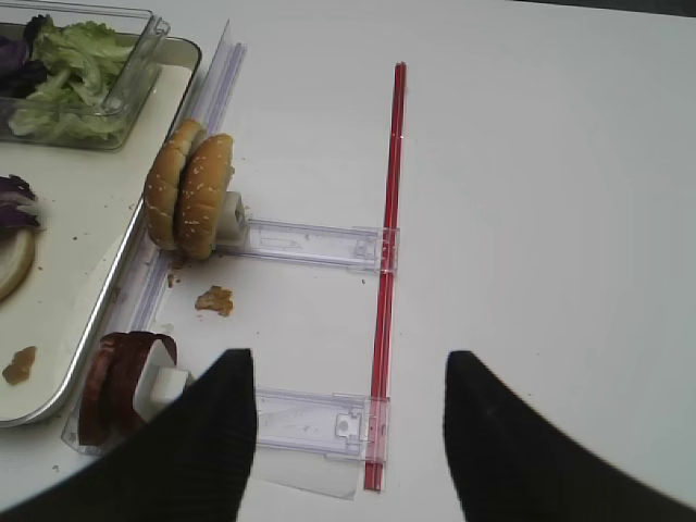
Q1. please estimate depth for the dark reddish-brown meat patties near (117, 375)
Use centimeters.
A1. 28

Q2. quick one: wrist camera frame, up or down for the fingers to point at the dark reddish-brown meat patties near (117, 375)
A2. down

Q3. How far to go forward till I'm level with the red straw-like rod near (385, 261) in centimeters?
A3. 25

Q4. teleop check: sideways distance from claw to the red straw-like rod near (385, 261) in centimeters? Use signs: + is right.
A4. 3

